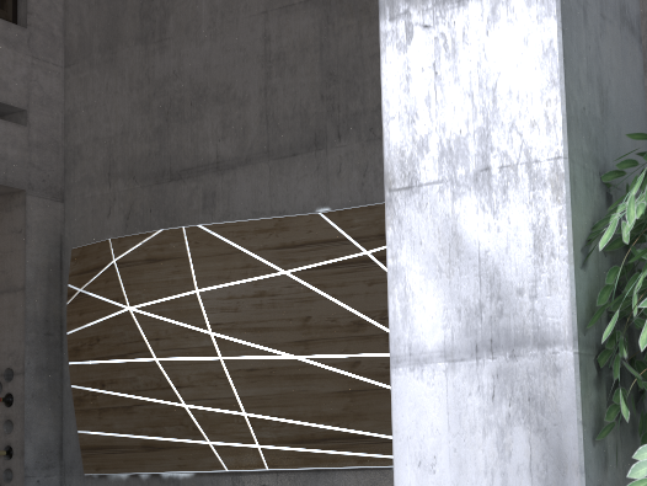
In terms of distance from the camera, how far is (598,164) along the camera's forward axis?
2133 mm

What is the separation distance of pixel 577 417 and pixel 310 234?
15.2 ft

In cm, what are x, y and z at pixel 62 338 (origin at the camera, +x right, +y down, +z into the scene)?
(-180, 67, 769)

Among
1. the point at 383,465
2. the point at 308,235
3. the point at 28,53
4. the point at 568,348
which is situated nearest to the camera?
the point at 568,348

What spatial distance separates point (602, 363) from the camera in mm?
2020

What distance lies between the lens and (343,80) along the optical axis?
21.7 feet

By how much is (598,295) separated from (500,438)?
1.07ft

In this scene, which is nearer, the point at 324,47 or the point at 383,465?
the point at 383,465

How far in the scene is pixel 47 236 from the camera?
304 inches

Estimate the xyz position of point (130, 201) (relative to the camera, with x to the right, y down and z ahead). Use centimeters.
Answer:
(-128, -27, 750)

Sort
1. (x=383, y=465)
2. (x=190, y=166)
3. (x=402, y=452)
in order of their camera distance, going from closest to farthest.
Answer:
(x=402, y=452)
(x=383, y=465)
(x=190, y=166)

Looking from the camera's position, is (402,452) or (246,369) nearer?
(402,452)

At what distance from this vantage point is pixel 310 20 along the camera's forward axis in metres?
6.82

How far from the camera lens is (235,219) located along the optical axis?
6.95 meters

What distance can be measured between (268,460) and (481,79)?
4659 millimetres

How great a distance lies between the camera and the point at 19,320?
7493mm

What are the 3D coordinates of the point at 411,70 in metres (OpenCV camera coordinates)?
(0.18, -0.35, 2.23)

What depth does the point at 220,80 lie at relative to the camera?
718 cm

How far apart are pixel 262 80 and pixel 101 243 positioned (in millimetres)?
1498

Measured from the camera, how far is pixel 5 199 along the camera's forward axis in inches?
304

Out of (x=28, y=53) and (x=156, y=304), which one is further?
(x=28, y=53)

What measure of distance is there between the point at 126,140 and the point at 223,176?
0.93m

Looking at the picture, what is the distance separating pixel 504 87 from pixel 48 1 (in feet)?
21.4
